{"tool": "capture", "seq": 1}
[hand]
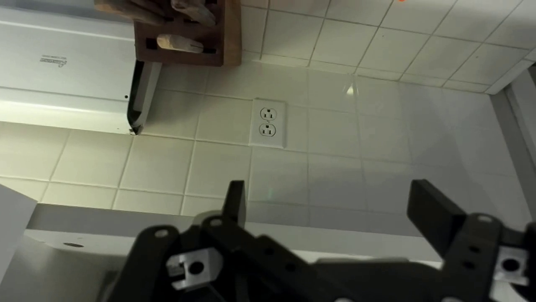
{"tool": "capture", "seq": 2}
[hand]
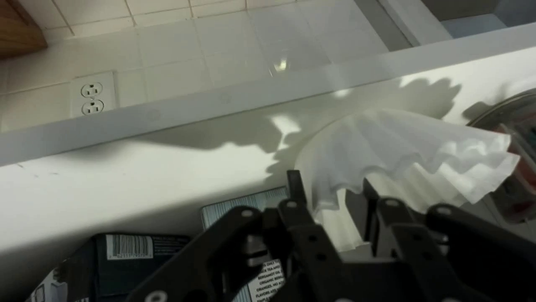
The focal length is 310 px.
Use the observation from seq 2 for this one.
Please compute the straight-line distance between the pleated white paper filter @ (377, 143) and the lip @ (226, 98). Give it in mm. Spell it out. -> eighty-four millimetres
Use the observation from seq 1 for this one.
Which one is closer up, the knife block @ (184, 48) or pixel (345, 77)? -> the knife block @ (184, 48)
